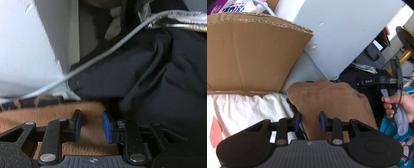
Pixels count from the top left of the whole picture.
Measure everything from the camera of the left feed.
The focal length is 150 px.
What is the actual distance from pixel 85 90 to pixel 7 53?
10.8 cm

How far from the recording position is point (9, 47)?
135 millimetres

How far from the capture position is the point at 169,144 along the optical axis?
6.5 cm

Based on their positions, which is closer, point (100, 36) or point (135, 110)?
point (135, 110)

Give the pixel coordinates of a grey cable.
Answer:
[96, 58]

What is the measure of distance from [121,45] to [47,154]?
0.719 feet

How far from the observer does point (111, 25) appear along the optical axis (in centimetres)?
34.6

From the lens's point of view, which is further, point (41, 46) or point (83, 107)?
point (83, 107)

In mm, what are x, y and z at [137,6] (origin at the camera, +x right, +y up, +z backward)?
(64, 139, -246)

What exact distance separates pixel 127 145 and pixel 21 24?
0.412ft

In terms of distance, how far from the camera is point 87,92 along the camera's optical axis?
195 mm

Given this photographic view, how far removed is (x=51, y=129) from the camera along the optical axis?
8.0 centimetres

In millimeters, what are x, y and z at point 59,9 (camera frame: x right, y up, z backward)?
(-59, 100, -181)

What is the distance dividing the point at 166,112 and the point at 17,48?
174 millimetres

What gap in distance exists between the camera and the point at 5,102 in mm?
170

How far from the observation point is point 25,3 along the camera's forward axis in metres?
0.095

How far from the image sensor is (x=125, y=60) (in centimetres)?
19.0

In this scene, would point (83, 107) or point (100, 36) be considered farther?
point (100, 36)
